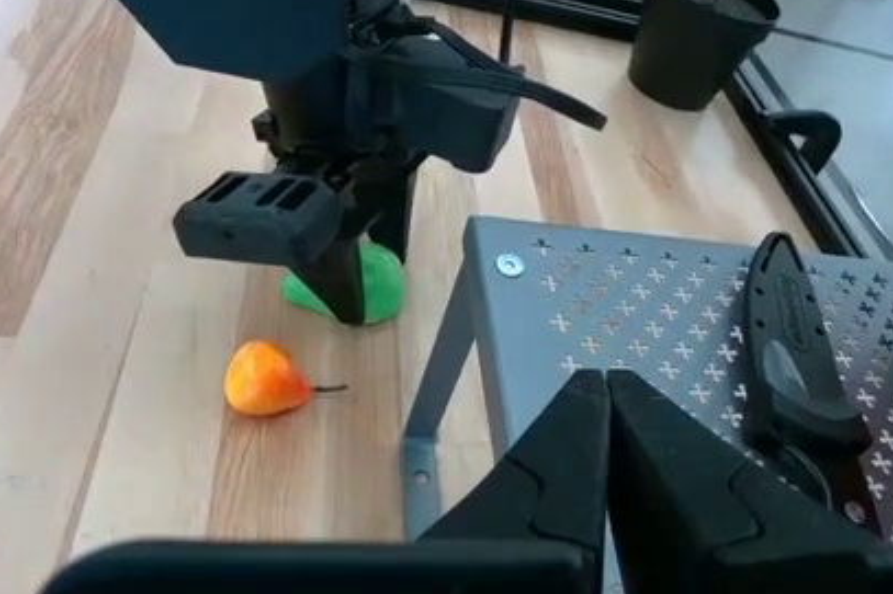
The breadth of the orange pear-shaped fruit at (266, 384) is about 1.2in.
Of the two, the black-handled knife and the orange pear-shaped fruit at (266, 384), the farther is the orange pear-shaped fruit.
The distance separating the black-handled knife at (804, 424) and the orange pear-shaped fruit at (266, 384) is roughly 8.5in.
